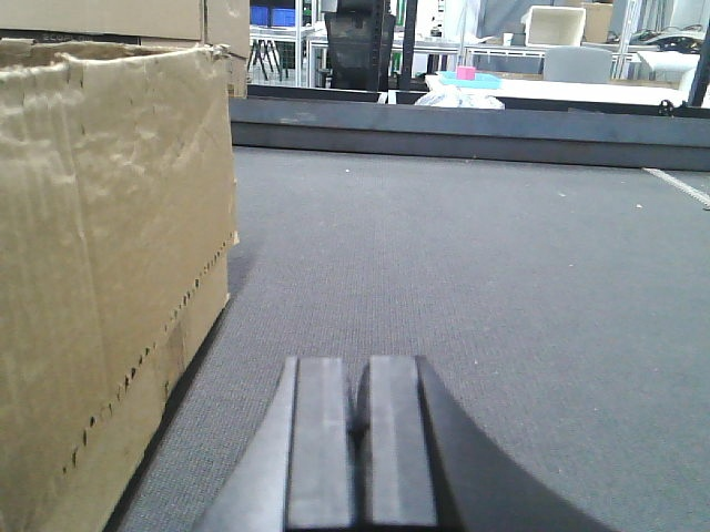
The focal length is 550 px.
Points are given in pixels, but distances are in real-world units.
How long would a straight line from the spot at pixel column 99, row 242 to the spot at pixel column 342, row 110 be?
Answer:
29.7 in
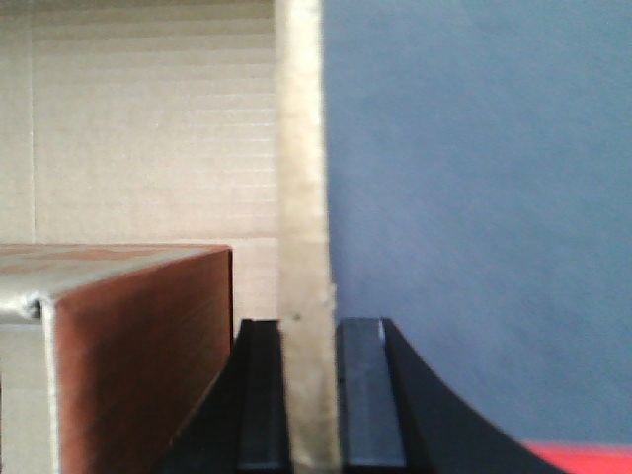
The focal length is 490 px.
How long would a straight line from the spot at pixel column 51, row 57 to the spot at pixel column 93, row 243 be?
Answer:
4.1 in
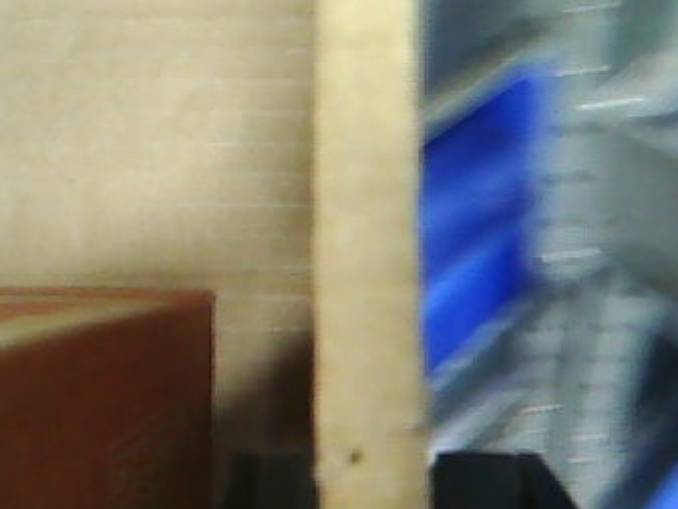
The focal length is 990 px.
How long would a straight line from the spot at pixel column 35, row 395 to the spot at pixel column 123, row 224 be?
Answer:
4.9 in
